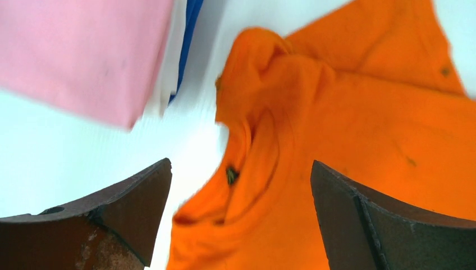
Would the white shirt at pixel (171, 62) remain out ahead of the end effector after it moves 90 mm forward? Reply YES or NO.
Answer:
NO
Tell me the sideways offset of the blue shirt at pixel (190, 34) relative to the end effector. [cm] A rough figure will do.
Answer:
5 cm left
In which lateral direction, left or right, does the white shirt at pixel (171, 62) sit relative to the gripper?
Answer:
left
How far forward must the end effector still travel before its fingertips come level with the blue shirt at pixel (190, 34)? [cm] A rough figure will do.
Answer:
14 cm
